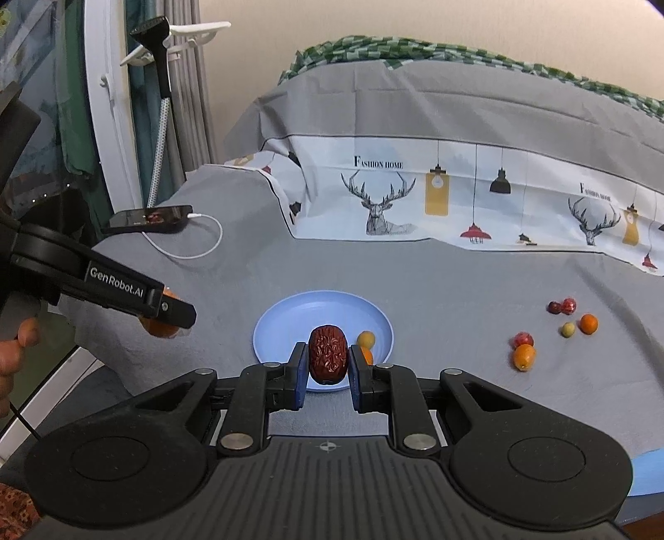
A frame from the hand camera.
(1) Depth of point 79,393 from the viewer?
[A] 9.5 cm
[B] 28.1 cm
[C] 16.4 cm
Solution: B
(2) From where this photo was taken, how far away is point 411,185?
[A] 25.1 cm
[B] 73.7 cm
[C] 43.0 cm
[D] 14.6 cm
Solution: B
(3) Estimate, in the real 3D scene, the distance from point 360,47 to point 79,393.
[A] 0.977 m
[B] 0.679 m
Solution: A
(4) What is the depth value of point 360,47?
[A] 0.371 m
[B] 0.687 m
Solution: B
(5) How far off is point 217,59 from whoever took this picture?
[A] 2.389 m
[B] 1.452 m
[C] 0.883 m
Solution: C
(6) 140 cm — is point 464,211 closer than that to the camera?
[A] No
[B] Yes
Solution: B
